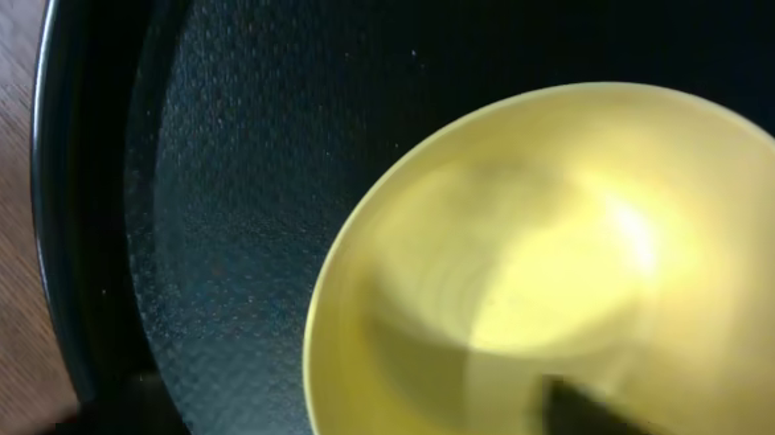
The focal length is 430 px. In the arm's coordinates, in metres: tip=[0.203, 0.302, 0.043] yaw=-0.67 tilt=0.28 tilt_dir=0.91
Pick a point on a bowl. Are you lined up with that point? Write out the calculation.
Bowl: pixel (525, 265)
Spot straight below the gripper: (348, 331)
Gap right in the picture: about 0.054 m
Gap up in the picture: about 0.021 m
Picture right, in the arm's axes = (cos(yaw), sin(yaw)) = (cos(-0.67), sin(-0.67)) = (0.784, -0.621)
Picture up, in the arm's axes = (-sin(yaw), cos(yaw)) = (0.621, 0.784)
Move = gap right * picture right + gap up * picture up = 0.054 * (0.784, -0.621) + 0.021 * (0.621, 0.784) = (0.055, -0.017) m
Target = tip + move = (0.203, 0.302) + (0.055, -0.017) = (0.258, 0.285) m
Distance to move = sqrt(0.055^2 + (-0.017)^2) = 0.058 m
Lined up (within 0.02 m)? 0.058 >= 0.02, so no
